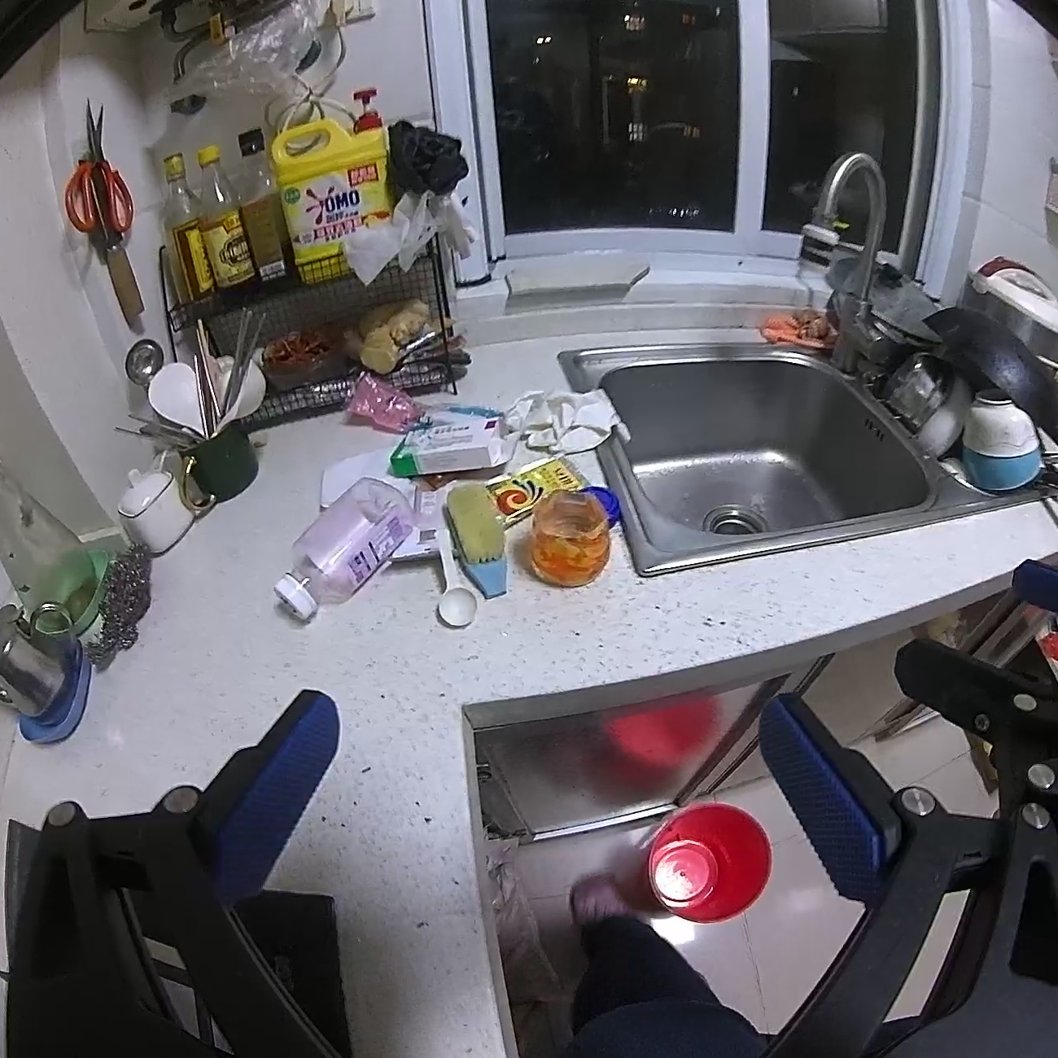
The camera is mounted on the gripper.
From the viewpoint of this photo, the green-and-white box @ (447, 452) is 0.45 m away.
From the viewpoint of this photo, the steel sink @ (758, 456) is 0.74 m away.
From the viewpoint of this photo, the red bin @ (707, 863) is 0.77 m away.
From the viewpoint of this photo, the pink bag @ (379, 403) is 0.53 m away.
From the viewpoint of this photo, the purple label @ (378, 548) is 0.38 m away.
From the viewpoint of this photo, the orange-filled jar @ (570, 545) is 0.35 m away.
